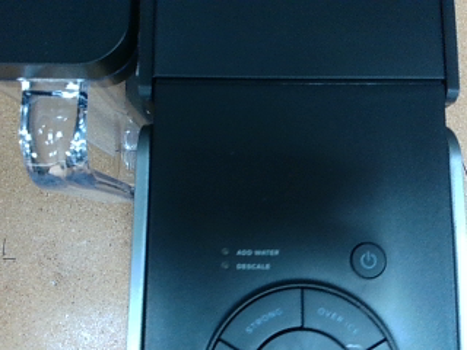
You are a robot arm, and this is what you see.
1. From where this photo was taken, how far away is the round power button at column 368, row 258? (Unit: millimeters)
157 millimeters or so.
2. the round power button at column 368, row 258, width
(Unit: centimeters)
1.2 centimeters
